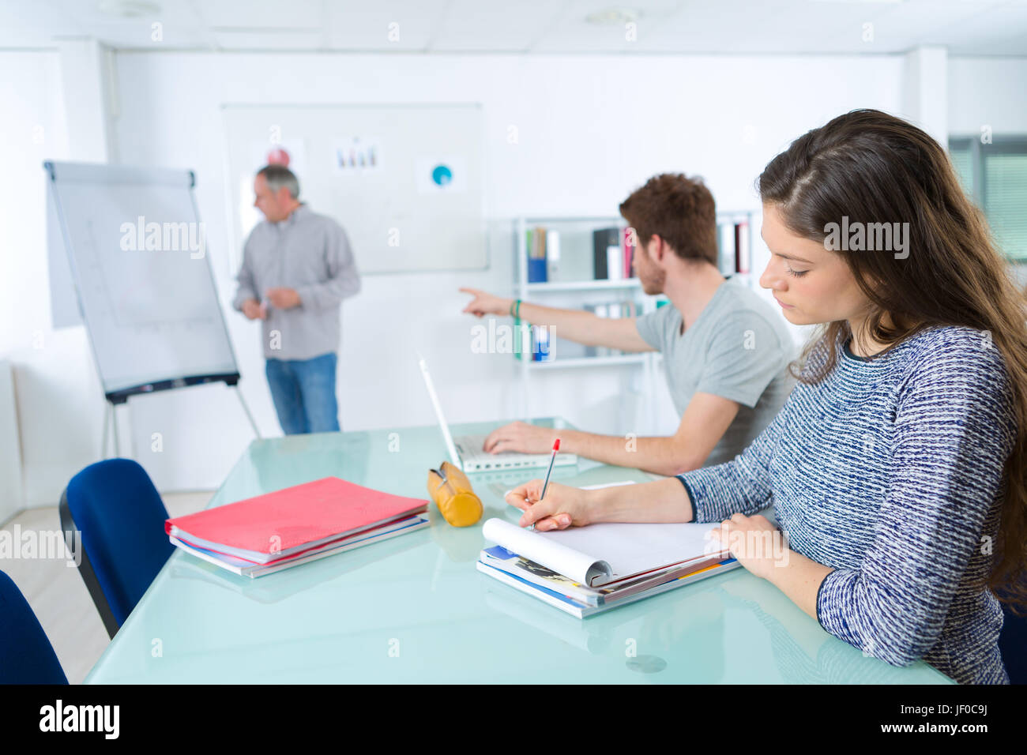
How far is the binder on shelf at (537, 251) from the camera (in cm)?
437.1
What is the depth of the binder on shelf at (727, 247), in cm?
449.6
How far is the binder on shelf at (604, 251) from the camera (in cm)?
443.0
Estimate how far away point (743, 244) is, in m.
4.535
